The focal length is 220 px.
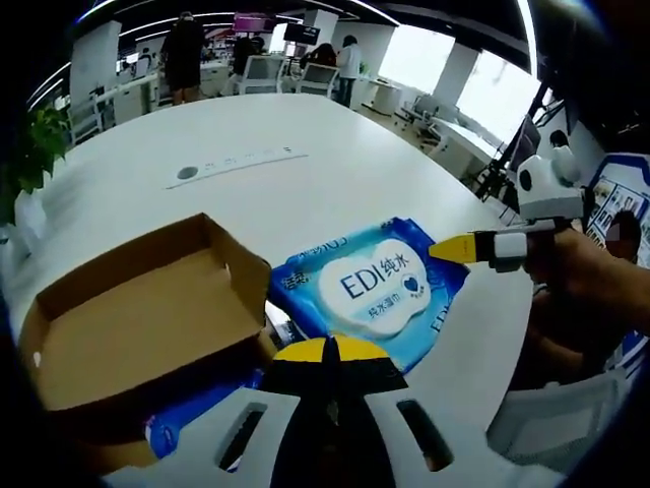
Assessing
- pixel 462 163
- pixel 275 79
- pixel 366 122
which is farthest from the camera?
pixel 462 163

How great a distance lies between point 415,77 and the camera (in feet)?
11.962

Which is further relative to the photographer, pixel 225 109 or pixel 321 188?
pixel 225 109

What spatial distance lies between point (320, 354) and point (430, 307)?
0.116 meters

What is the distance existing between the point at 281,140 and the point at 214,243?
1.143ft

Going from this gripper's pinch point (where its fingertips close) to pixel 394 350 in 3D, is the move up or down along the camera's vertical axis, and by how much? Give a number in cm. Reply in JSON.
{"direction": "down", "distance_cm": 2.4}

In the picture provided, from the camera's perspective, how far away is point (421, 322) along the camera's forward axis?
152 mm

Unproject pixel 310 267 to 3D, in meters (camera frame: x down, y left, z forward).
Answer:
(0.018, 0.016, 0.155)

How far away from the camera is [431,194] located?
1.499ft

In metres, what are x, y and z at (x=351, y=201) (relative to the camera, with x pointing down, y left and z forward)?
(-0.069, -0.032, 0.356)

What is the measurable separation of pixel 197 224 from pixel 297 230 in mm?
131

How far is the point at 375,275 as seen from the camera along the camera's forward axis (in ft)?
0.537

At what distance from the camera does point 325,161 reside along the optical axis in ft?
1.398

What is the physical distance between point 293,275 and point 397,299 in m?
0.080

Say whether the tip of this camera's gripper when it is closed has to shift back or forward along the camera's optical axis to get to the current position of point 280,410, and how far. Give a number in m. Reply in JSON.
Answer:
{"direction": "back", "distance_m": 0.076}

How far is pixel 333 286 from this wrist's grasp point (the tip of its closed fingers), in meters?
0.030

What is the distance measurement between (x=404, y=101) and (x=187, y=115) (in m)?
4.970

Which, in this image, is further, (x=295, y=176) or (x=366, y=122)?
(x=366, y=122)

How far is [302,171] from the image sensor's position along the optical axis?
1.249ft

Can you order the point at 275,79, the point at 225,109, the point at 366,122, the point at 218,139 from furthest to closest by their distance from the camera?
the point at 275,79 → the point at 366,122 → the point at 225,109 → the point at 218,139

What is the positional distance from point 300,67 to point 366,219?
2.810 m

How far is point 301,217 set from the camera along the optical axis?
303 millimetres

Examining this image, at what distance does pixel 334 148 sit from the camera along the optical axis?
479mm

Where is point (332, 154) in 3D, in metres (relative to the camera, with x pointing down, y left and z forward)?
(-0.201, 0.000, 0.459)

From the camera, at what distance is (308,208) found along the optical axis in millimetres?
317

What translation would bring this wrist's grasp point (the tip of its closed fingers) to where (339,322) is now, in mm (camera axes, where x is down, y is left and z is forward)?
(0, -7, 7)

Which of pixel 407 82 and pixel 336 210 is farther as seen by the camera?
pixel 407 82
